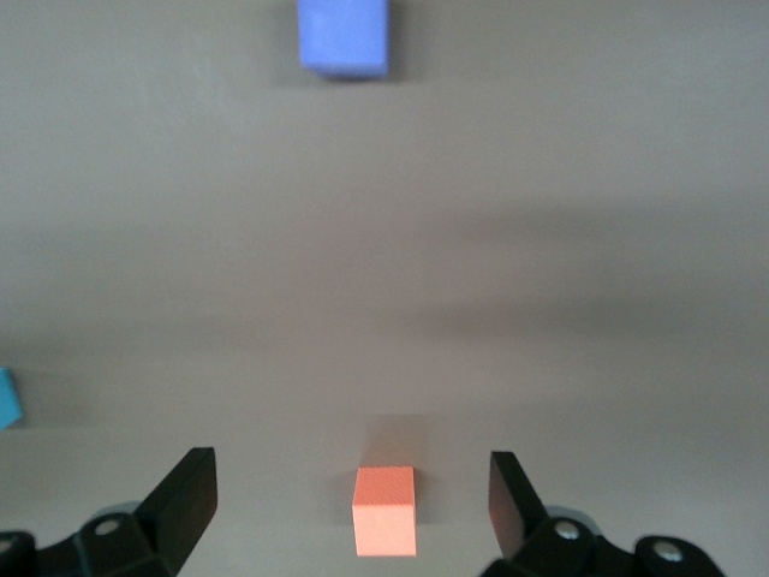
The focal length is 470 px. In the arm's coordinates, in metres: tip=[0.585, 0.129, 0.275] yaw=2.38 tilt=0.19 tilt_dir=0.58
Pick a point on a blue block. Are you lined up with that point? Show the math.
Blue block: at (343, 33)
Spot straight below the gripper: (385, 265)
Gap right in the image ≈ -0.025 m
Gap up in the image ≈ 0.181 m
Image right, in the arm's axes = (cos(yaw), sin(yaw)) = (cos(2.38), sin(2.38)) = (-0.724, 0.690)
Image up, in the arm's axes = (-sin(yaw), cos(yaw)) = (-0.690, -0.724)
Move = gap right × image right + gap up × image up = -0.025 × (-0.724, 0.690) + 0.181 × (-0.690, -0.724) = (-0.107, -0.148) m
Goal = tip + move = (0.585, 0.129) + (-0.107, -0.148) = (0.478, -0.019) m
Length of the move = √((-0.107)² + (-0.148)²) = 0.183 m
Lined up (within 0.02 m)? 0.183 ≥ 0.02, so no
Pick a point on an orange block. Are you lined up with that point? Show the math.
Orange block: at (386, 499)
Spot straight below the gripper: (385, 265)
Gap right in the image ≈ 0.000 m
Gap up in the image ≈ -0.231 m
Image right, in the arm's axes = (cos(yaw), sin(yaw)) = (cos(2.38), sin(2.38)) = (-0.724, 0.690)
Image up, in the arm's axes = (-sin(yaw), cos(yaw)) = (-0.690, -0.724)
Move = gap right × image right + gap up × image up = 0.000 × (-0.724, 0.690) + (-0.231) × (-0.690, -0.724) = (0.159, 0.167) m
Goal = tip + move = (0.585, 0.129) + (0.159, 0.167) = (0.744, 0.296) m
Length of the move = √(0.159² + 0.167²) = 0.231 m
Lined up (within 0.02 m)? 0.231 ≥ 0.02, so no
